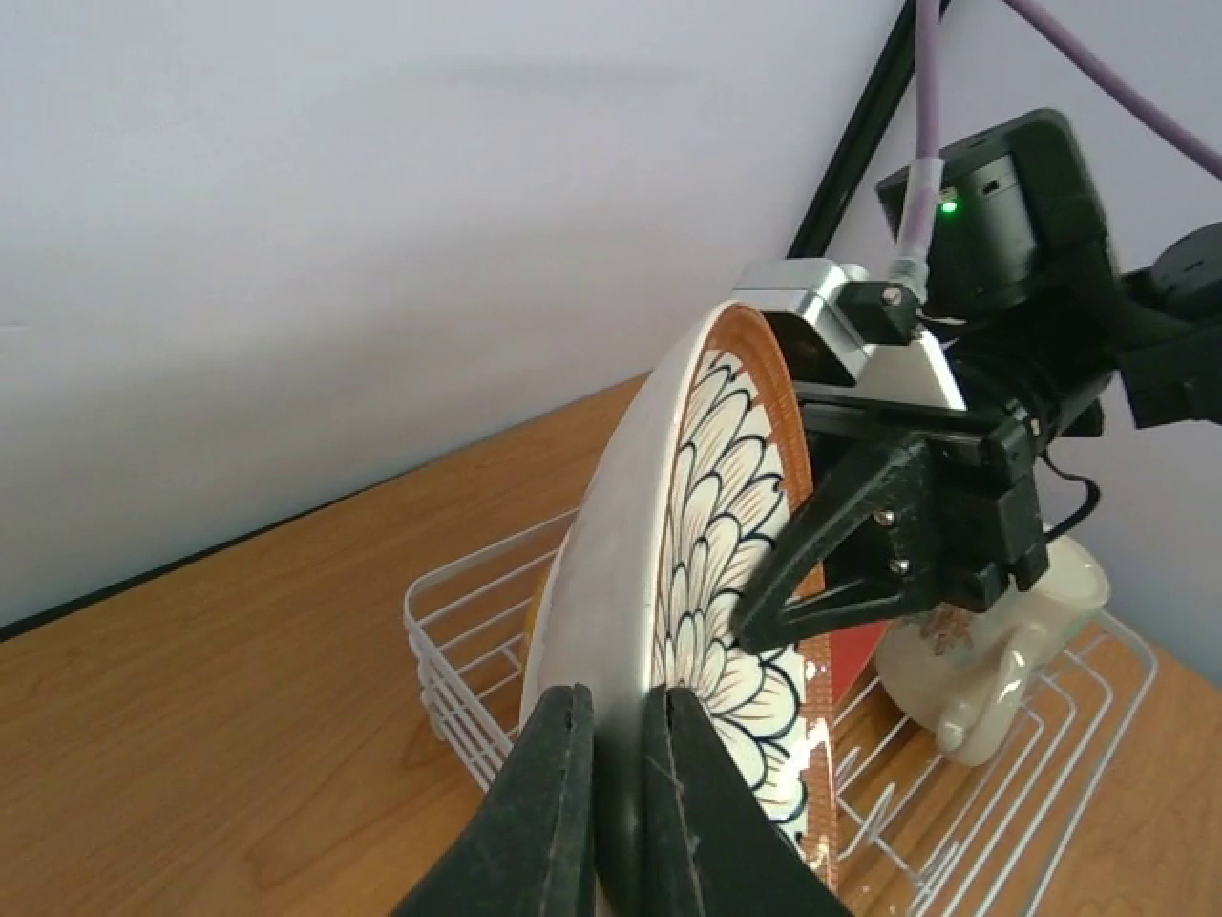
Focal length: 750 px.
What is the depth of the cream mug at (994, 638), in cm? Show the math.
Physical span ~ 16.0 cm
Endpoints: (913, 719), (1084, 549)
Span in the image = sqrt((1084 - 913)**2 + (719 - 549)**2) = 241 px
Distance from the camera = focal length * physical span / span in the image = 750 * 16.0 / 241 = 49.8 cm
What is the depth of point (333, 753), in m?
0.427
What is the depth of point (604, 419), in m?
0.724
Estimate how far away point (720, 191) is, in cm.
67.2
